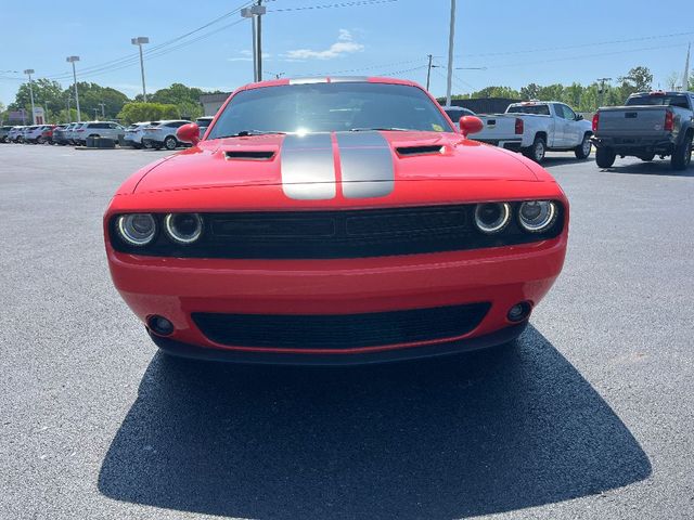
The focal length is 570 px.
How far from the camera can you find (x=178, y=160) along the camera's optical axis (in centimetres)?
260

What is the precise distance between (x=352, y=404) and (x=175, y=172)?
1264 millimetres

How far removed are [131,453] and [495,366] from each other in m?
1.74

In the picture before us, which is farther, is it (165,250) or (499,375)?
(499,375)

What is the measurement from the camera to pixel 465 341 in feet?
7.42

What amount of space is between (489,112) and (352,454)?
53.0 m

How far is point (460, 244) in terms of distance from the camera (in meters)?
2.17

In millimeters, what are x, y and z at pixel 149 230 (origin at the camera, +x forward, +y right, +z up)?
(2215, -773, 117)

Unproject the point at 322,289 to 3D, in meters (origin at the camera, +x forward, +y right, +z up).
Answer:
(2.02, -0.09, -0.11)

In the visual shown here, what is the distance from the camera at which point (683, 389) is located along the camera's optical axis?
2631 mm

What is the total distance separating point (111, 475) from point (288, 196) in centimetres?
120

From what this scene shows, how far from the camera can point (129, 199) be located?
7.22 ft

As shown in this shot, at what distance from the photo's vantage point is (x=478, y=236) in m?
2.21

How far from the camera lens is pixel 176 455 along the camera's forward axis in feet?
7.14

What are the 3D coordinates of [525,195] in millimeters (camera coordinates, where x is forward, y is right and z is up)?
(2193, 690, 250)

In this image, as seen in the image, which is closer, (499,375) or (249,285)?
(249,285)

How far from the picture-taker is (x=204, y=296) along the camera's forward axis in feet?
6.85

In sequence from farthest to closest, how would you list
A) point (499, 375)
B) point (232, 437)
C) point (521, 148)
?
point (521, 148) > point (499, 375) > point (232, 437)

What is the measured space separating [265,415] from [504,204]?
1340mm

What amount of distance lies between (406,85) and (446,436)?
273 cm

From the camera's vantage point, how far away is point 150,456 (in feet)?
7.12

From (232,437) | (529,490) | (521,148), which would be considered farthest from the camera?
(521,148)

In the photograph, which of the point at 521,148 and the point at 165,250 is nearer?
the point at 165,250
